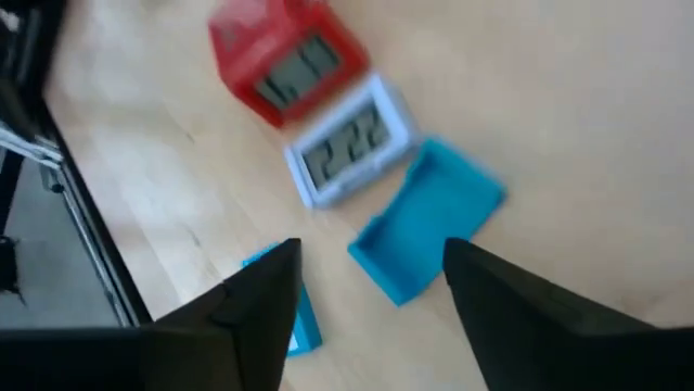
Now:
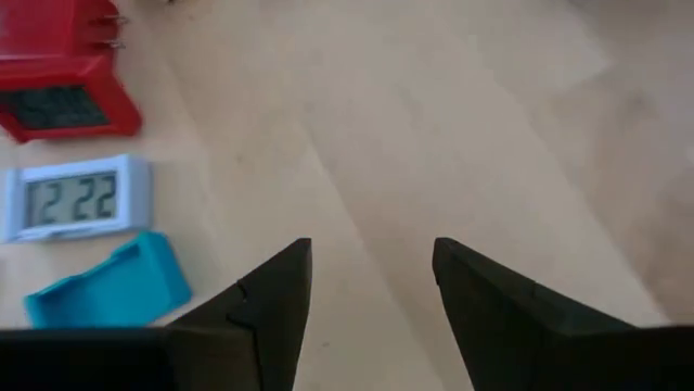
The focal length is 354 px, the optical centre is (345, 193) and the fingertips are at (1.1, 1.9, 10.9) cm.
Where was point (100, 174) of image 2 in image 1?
[359, 109]
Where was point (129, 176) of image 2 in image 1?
[386, 93]
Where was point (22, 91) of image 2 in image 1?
[272, 71]
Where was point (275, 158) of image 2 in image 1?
out of view
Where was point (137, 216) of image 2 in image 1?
[410, 131]
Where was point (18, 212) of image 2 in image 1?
[308, 180]
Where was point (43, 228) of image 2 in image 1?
[333, 184]
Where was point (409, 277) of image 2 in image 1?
out of view
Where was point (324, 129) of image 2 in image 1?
out of view
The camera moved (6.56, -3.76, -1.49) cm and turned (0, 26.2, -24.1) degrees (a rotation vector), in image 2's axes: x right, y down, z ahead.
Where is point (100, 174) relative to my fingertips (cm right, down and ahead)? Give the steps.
Match in image 1: (359, 109)
Lens distortion: small
With the camera's turn undone = (359, 109) rotated by (0, -26.2, 24.1) degrees = (231, 82)
Parallax in x = 231 − 100 = 131 px
Pixels from centre = 231 − 345 = -114 px
Depth = (focal length × move right − pixels from centre × move ahead) ÷ parallax = (354 × 6.56 − (-114) × (-1.49)) ÷ 131 = (2322.24 − 169.86) ÷ 131 = 2152.38 ÷ 131 = 16.4 cm
Right of the camera ≈ -11.5 cm
Down from the camera ≈ -0.9 cm
Offset = (right, down, depth) − fingertips = (-11.5, -0.9, 16.4) − (1.1, 1.9, 10.9) = (-12.6, -2.8, 5.5) cm
Between the fingers? no
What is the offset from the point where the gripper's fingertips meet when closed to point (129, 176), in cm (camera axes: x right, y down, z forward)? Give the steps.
Match in image 1: (386, 93)
Lens distortion: small
With the camera's turn undone = (386, 93) rotated by (0, -26.2, 24.1) degrees = (264, 82)
Parallax in x = 264 − 129 = 135 px
Pixels from centre = 264 − 345 = -81 px
Depth = (focal length × move right − pixels from centre × move ahead) ÷ parallax = (354 × 6.56 − (-81) × (-1.49)) ÷ 135 = (2322.24 − 120.69) ÷ 135 = 2201.55 ÷ 135 = 16.3 cm
Right of the camera = (x − centre x) × depth ÷ focal length = (129 − 345) × 16.3 ÷ 354 = -9.9 cm
Down from the camera = (y − centre y) × depth ÷ focal length = (176 − 193) × 16.3 ÷ 354 = -0.8 cm
Offset = (right, down, depth) − fingertips = (-9.9, -0.8, 16.3) − (1.1, 1.9, 10.9) = (-11.0, -2.7, 5.4) cm
Between the fingers? no
